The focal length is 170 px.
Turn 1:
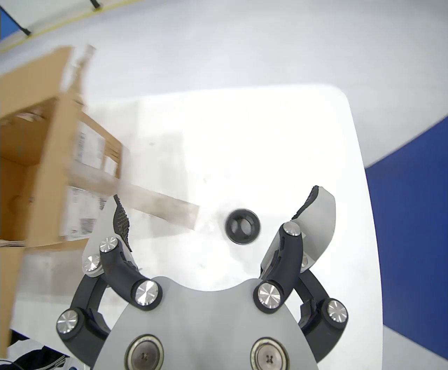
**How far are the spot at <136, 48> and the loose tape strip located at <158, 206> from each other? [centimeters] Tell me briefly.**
About 198 cm apart.

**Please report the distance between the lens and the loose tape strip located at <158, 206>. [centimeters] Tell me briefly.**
36 cm, roughly.

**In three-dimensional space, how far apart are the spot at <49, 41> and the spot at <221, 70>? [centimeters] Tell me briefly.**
approx 254 cm

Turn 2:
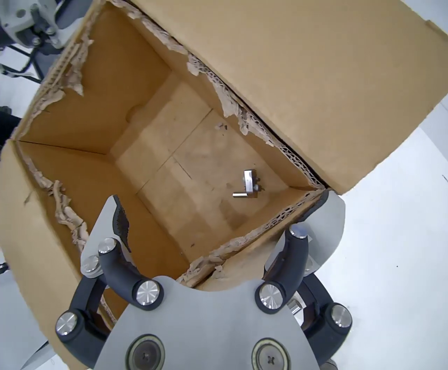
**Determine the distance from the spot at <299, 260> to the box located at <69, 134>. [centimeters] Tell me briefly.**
32 cm or so.

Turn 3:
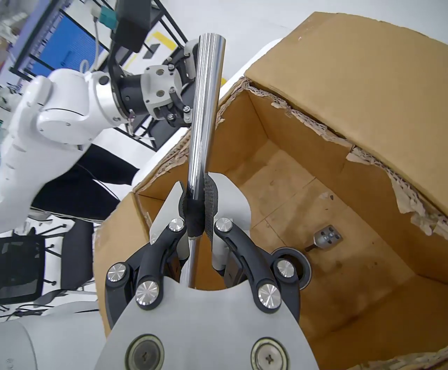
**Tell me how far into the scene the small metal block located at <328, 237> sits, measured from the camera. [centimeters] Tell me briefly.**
Looks like 23 cm.

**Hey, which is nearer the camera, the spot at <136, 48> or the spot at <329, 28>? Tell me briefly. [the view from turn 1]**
The spot at <329, 28>.

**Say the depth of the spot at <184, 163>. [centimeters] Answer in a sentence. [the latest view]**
It's 25 cm away.

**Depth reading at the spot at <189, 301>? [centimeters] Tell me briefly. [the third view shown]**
Close to 6 cm.

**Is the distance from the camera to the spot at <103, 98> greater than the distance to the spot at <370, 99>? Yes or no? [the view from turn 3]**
Yes.

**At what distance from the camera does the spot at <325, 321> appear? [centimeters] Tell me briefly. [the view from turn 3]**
Depth: 22 cm.

